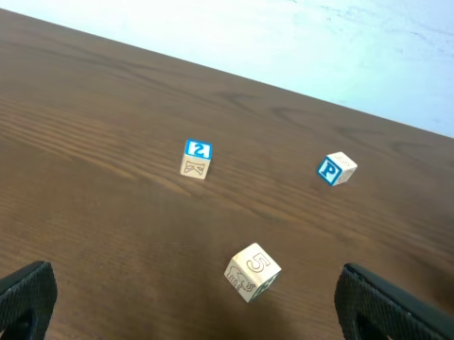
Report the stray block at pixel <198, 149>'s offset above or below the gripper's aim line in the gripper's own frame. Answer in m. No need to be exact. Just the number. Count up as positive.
-0.05
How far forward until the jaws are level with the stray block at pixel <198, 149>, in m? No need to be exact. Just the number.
0.24
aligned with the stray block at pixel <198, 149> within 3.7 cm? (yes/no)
no
